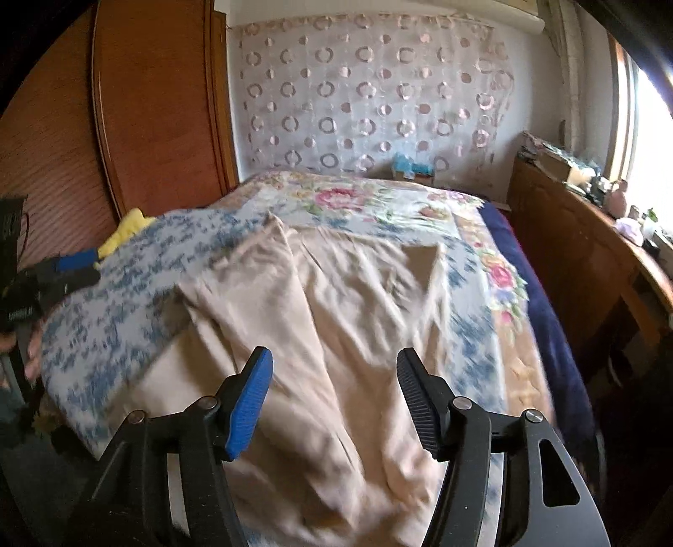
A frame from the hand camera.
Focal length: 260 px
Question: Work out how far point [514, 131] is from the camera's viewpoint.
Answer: It's about 143.4 cm away.

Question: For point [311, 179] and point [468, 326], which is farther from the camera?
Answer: point [311, 179]

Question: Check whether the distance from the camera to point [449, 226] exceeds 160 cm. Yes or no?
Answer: No

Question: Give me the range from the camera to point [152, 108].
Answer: Roughly 66.6 cm from the viewpoint.

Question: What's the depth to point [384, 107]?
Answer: I'd say 161.1 cm.

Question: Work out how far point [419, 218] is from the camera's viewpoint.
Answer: Close to 106.0 cm.

